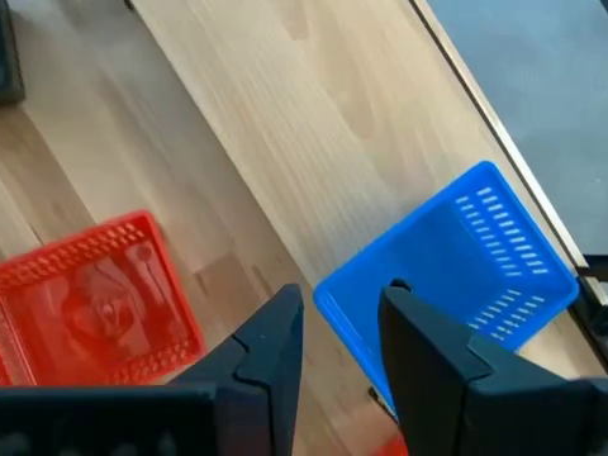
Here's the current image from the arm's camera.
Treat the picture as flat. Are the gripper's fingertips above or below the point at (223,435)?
above
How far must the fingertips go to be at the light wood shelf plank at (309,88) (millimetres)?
251 mm
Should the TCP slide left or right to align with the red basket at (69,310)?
left
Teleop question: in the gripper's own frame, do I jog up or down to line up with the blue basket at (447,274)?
down
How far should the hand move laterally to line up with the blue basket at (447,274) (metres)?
right: 0.105 m
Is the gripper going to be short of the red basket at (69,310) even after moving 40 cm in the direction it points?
no
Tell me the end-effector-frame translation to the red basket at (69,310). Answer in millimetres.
left: 196 mm / down: 117 mm / forward: 183 mm
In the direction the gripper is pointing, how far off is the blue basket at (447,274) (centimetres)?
20.4 cm
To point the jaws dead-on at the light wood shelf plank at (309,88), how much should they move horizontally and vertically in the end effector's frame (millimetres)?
left: 7 mm / up: 47 mm
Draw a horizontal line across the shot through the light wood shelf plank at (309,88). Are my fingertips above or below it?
below
